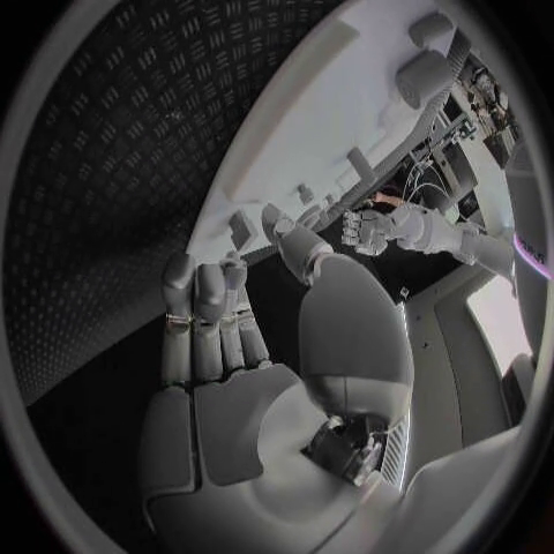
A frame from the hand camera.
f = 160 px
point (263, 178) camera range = 10 centimetres.
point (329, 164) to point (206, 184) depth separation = 4 centimetres.
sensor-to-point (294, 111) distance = 6 centimetres.
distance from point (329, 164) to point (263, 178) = 8 centimetres.
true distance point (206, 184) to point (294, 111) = 7 centimetres.
